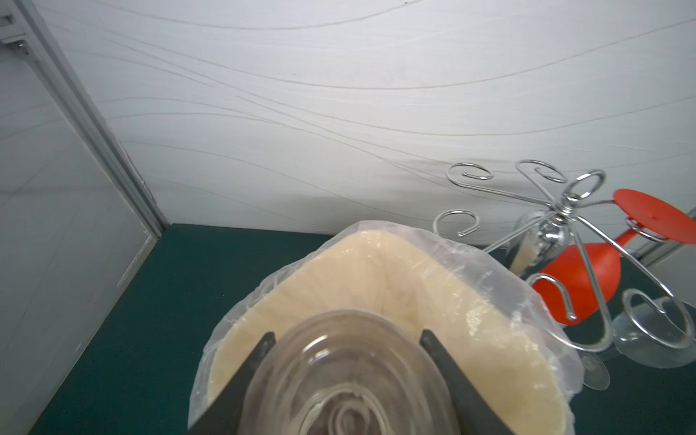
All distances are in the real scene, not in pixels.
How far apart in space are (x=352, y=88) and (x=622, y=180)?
557mm

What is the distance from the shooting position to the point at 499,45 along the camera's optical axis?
33.1 cm

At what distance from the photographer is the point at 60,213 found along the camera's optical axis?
1.308 feet

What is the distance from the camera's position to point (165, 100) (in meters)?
0.393

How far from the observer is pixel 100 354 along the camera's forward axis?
397 millimetres

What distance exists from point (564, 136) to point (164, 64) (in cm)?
65.1

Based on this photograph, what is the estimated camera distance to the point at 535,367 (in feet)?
0.581

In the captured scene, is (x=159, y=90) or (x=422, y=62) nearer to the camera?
(x=422, y=62)

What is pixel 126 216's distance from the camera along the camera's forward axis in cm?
51.3

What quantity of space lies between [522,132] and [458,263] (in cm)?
33.8

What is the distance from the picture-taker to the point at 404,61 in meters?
0.346

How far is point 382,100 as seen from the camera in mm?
383

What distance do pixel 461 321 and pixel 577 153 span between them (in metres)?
0.447

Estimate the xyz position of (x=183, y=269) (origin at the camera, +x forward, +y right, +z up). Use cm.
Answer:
(50.9, -33.4, -11.6)

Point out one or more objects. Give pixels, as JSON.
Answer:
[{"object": "clear ribbed plastic jar", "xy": [350, 380]}]

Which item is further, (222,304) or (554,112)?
(222,304)

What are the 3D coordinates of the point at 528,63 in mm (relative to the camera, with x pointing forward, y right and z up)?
(345, 262, 194)
